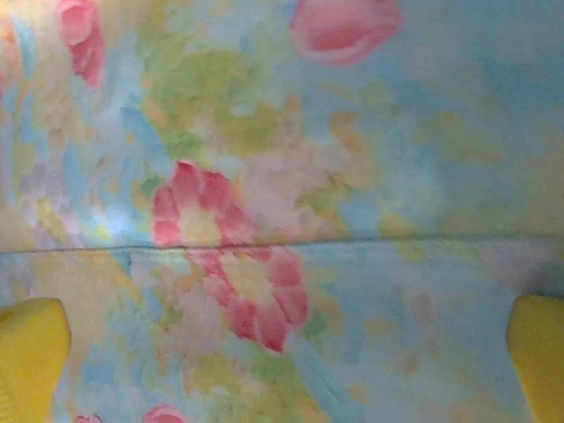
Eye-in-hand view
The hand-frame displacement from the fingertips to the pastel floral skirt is 0.0cm to the right, 2.3cm up and 5.2cm forward.
